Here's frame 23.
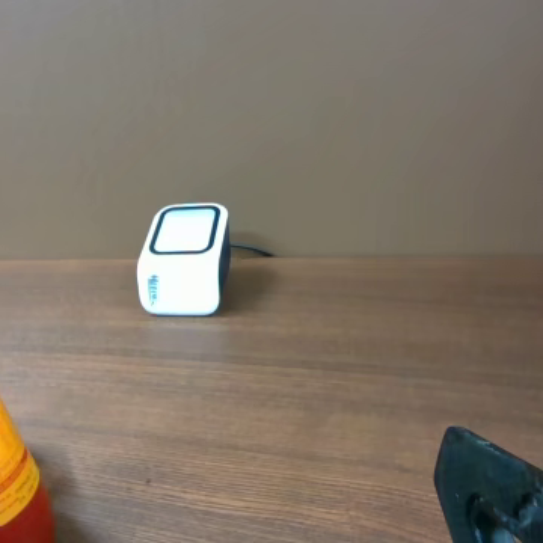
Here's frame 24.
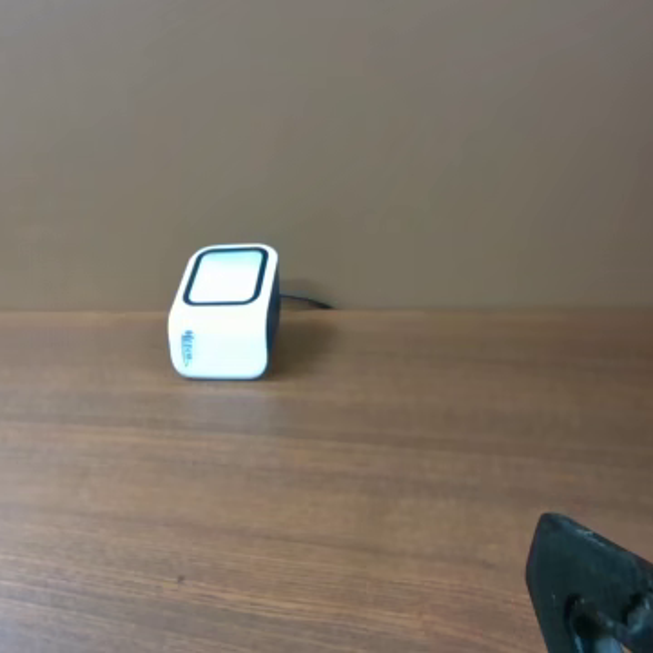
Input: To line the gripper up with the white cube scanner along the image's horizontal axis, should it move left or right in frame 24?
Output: left
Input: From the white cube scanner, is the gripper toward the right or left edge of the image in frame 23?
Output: right
